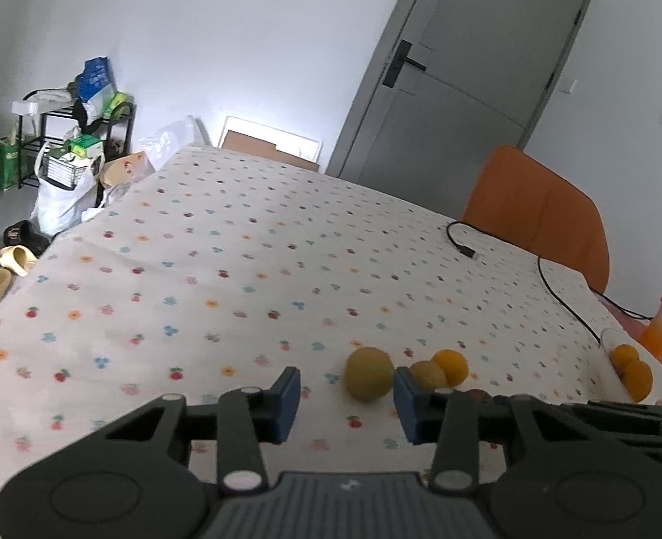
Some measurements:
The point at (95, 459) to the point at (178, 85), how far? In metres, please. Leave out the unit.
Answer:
1.733
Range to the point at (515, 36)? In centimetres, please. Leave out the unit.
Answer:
128.4
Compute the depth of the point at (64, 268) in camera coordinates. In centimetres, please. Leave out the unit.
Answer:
17.2
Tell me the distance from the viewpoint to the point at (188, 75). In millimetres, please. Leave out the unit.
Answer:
1373
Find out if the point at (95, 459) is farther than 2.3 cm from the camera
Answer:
yes
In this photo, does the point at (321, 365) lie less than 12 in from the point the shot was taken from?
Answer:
yes
